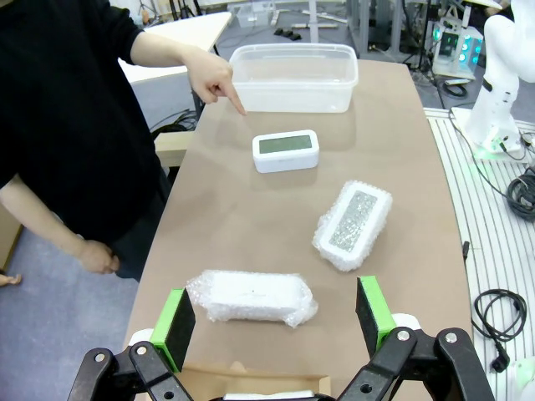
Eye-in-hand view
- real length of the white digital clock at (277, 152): 13.2 centimetres
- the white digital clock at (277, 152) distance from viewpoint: 60.8 centimetres
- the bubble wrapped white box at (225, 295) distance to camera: 41.7 centimetres
